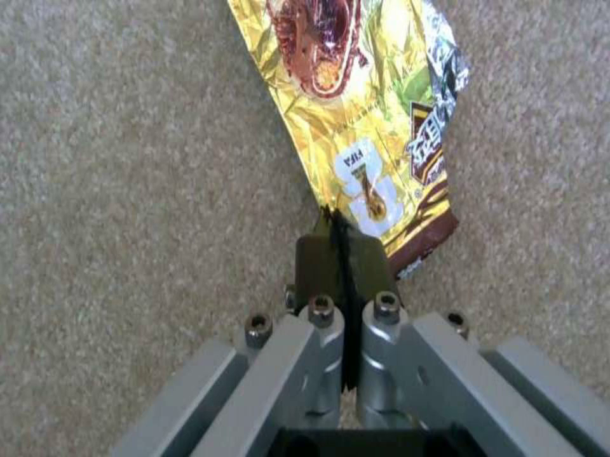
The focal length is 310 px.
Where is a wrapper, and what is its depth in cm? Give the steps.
Location: (356, 120)
Edges: (294, 146), (467, 67)
Size in the image = √((467 − 294)² + (146 − 67)²) = 190 px
True size ≈ 7.6 cm
Distance = focal length × true size ÷ size in the image = 310 × 7.6 ÷ 190 = 12.4 cm
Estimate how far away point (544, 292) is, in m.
0.15
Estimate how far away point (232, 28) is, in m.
0.14
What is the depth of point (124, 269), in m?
0.14
